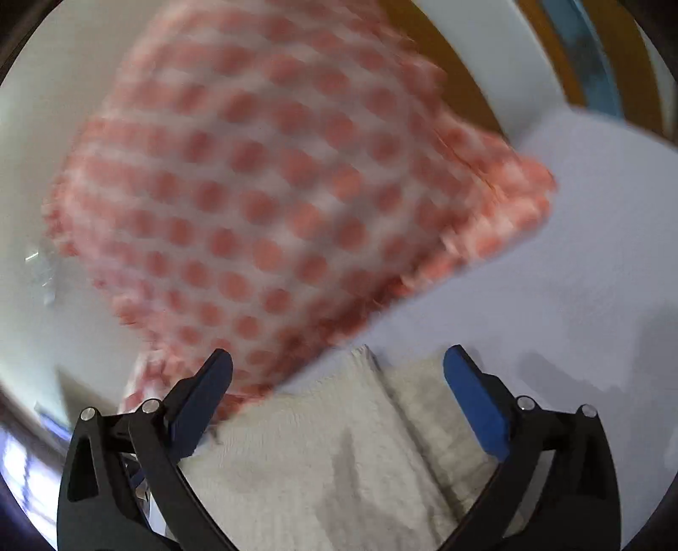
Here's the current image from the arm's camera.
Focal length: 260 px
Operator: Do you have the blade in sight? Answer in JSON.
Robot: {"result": false}
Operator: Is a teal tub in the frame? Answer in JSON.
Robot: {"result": false}
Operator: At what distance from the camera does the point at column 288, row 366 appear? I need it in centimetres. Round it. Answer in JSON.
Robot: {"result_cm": 27}
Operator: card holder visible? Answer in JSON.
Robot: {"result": false}
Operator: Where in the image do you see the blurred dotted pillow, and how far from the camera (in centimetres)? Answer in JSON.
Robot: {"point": [276, 191], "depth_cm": 18}
